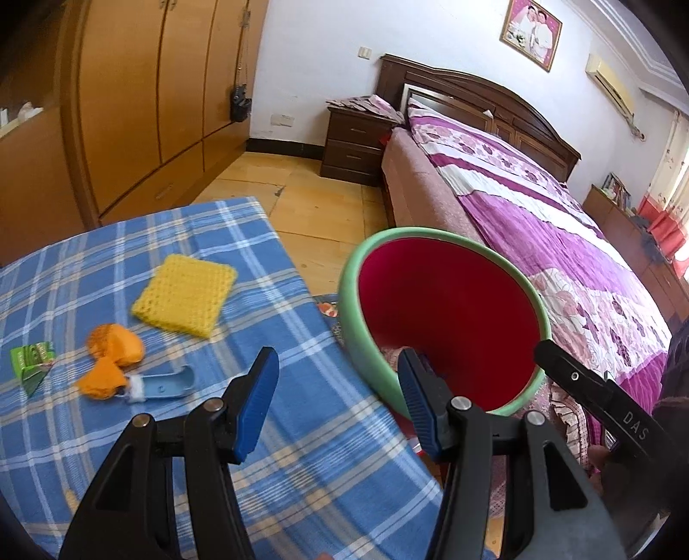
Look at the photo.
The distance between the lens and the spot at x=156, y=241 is two hundred sixty-two millimetres.
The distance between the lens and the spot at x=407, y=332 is four hundred thirty-eight millimetres.
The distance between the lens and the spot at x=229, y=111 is one thousand three hundred four millimetres.
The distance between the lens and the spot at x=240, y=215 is three hundred thirty millimetres.
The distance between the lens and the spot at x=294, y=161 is one thousand eight hundred ninety-one millimetres.
